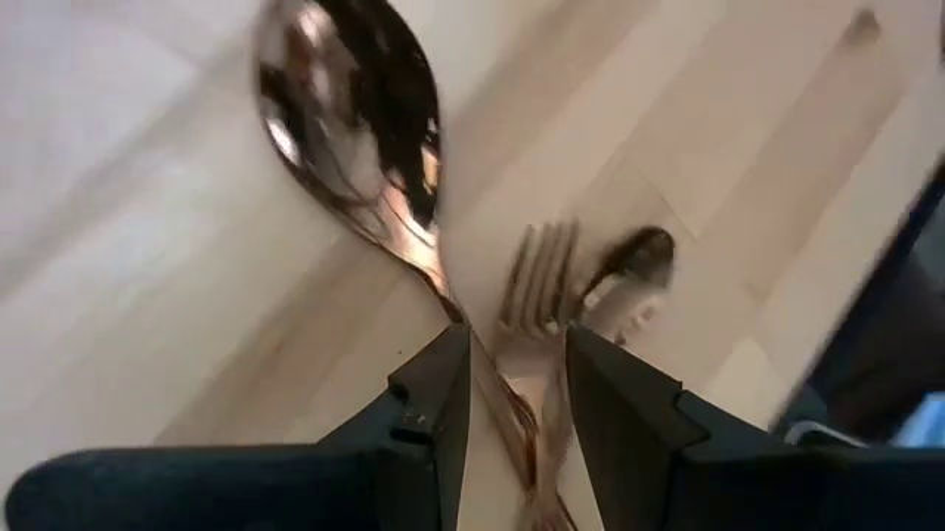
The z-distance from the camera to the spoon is 12.4cm.
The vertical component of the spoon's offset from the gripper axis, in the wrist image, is 4.5cm up.
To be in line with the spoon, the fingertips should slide 4.1cm to the left.
